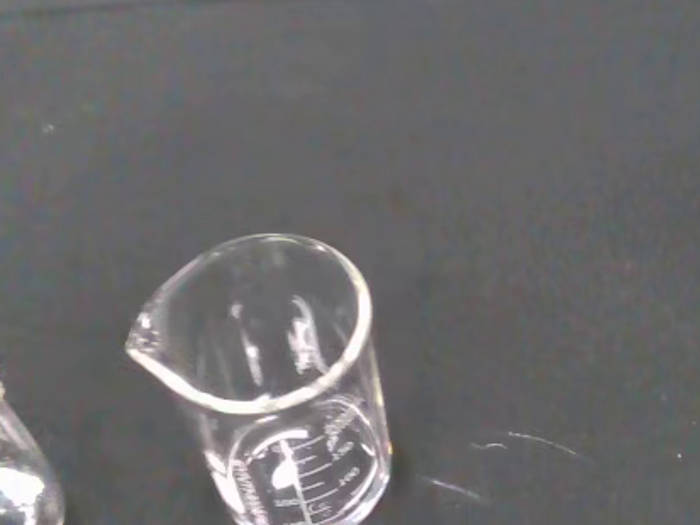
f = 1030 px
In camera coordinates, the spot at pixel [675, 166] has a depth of 18.3 inches.
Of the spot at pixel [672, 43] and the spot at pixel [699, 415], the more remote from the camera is the spot at pixel [672, 43].
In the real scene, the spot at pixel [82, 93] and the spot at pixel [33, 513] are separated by 9.4 inches, point to point.
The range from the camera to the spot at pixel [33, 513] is 15.4 inches.
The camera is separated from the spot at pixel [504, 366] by 16.1 inches.
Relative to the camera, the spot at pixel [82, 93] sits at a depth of 21.5 inches.
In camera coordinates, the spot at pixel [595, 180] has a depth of 18.3 inches.
